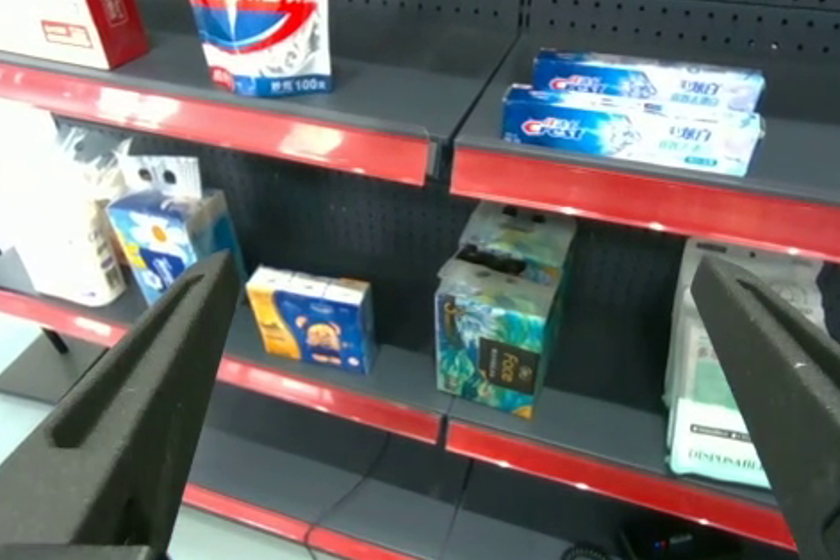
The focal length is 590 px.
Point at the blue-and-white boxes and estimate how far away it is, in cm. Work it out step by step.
Position in the image: (630, 129)
Endpoints: (503, 115), (754, 146)
Size in pixels = sqrt((754 - 503)**2 + (146 - 115)**2) = 253 px
Physical size ~ 19.6 cm
Distance from the camera = focal length * physical size / size in pixels = 590 * 19.6 / 253 = 45.7 cm
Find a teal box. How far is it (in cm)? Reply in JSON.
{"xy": [493, 325], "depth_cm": 66.9}
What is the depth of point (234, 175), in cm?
96.7
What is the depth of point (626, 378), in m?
0.816
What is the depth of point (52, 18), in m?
0.587
